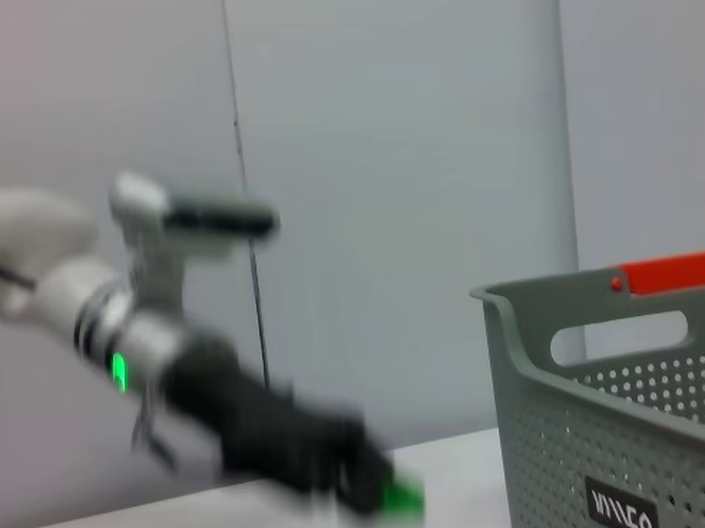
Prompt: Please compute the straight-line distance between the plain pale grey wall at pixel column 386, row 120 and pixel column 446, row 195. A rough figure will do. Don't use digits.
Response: Ten centimetres

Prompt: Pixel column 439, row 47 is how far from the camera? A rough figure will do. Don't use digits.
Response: Ninety centimetres

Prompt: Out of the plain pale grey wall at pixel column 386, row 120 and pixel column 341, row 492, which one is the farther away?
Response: The plain pale grey wall at pixel column 386, row 120

